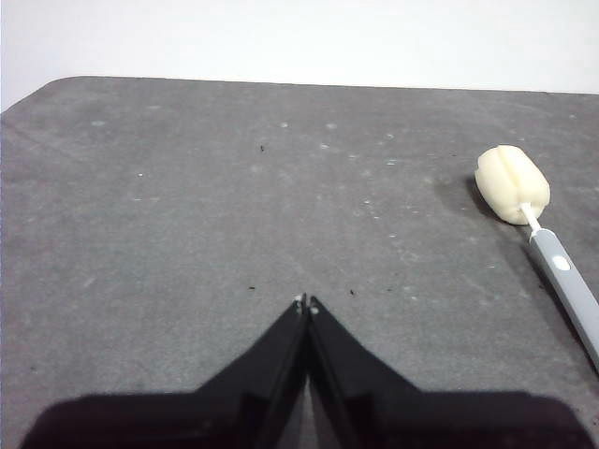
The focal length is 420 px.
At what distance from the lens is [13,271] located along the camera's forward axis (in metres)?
0.31

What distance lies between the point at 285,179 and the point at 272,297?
0.18 metres

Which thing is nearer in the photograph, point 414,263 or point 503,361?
point 503,361

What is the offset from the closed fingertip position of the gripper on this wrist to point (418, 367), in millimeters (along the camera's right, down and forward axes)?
(68, 59, 125)

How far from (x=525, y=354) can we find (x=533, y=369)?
0.01m

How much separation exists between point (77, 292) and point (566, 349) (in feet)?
1.08

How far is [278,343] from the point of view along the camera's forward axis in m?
0.10

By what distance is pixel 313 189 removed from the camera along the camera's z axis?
438 mm

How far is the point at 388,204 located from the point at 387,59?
408 mm

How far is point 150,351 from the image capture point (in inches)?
10.20

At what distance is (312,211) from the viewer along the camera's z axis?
1.315 feet

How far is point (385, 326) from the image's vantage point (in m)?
0.28

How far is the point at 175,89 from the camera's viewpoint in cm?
68.6

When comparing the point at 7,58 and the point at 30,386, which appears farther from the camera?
the point at 7,58

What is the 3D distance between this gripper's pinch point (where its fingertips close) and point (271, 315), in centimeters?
16.0

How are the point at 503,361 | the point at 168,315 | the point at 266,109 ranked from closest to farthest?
the point at 503,361, the point at 168,315, the point at 266,109

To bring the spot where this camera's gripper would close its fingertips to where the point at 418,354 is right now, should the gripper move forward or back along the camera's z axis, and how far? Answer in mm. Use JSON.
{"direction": "forward", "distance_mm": 132}

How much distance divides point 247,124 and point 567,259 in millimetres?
411

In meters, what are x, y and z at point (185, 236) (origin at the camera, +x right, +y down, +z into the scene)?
(-0.102, 0.009, 0.358)

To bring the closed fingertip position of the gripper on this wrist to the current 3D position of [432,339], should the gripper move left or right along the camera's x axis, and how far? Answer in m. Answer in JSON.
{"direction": "right", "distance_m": 0.082}

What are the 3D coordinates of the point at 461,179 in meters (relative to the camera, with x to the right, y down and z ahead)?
(0.173, -0.051, 0.474)

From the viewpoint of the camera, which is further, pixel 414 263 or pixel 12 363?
pixel 414 263

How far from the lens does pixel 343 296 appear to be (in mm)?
305

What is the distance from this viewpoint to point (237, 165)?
18.71 inches

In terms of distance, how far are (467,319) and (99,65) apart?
2.296 feet

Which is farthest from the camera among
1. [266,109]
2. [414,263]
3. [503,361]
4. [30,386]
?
[266,109]

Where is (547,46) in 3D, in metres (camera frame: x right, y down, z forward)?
(0.411, -0.305, 0.726)
